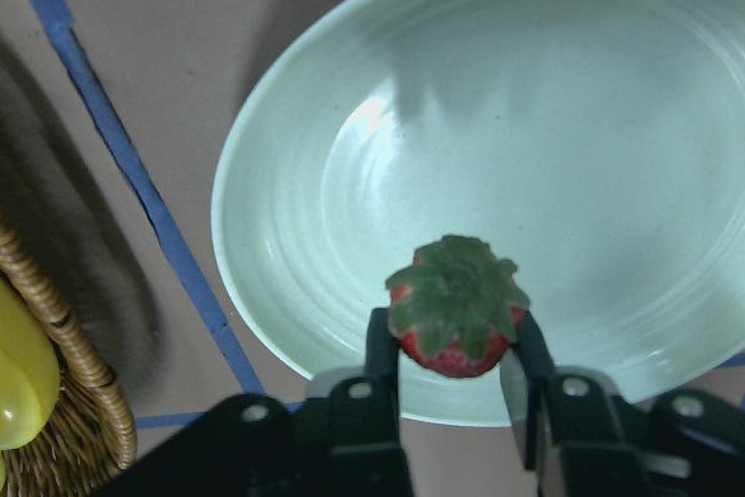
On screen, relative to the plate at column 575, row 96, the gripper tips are lower.
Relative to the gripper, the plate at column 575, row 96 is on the right.
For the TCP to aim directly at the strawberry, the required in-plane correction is 0.0 centimeters to the right and 1.7 centimeters up.
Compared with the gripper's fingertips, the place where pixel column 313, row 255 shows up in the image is higher.
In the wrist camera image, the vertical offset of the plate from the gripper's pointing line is 6.3 centimeters up.
